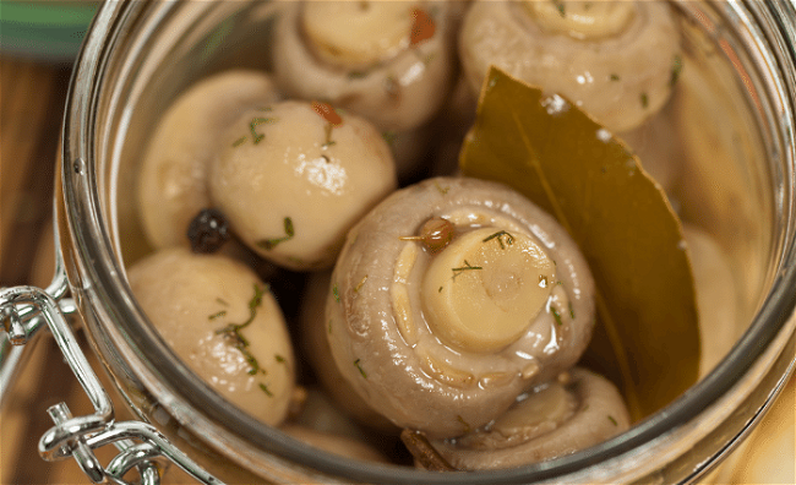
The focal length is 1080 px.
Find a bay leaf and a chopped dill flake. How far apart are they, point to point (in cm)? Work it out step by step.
Bay leaf: at (601, 232), depth ≈ 15.7 cm
Chopped dill flake: at (239, 337), depth ≈ 15.0 cm
Difference across the image ≈ 5.3 cm
Depth difference = 15.7 - 15.0 = 0.7 cm
Total distance = sqrt(difference across the image^2 + depth difference^2) = sqrt(5.3^2 + 0.7^2) = 5.3 cm
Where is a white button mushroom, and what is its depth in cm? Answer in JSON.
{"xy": [456, 305], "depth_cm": 13.4}
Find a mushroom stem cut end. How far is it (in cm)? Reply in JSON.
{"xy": [486, 289], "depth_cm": 13.6}
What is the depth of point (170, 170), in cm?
16.7
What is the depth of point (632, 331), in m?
0.157
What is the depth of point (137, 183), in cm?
17.2
